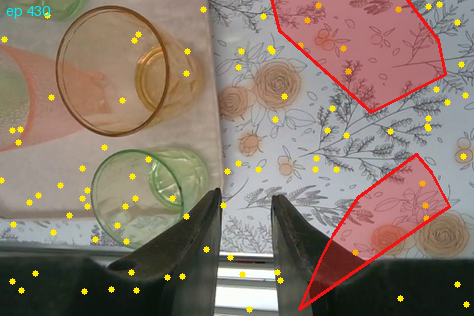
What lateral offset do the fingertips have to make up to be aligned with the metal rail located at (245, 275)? Left by 0.3 cm
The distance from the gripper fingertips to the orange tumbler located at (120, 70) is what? 22.3 cm
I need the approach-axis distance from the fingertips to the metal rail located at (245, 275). 4.9 cm
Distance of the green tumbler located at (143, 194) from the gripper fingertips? 20.6 cm
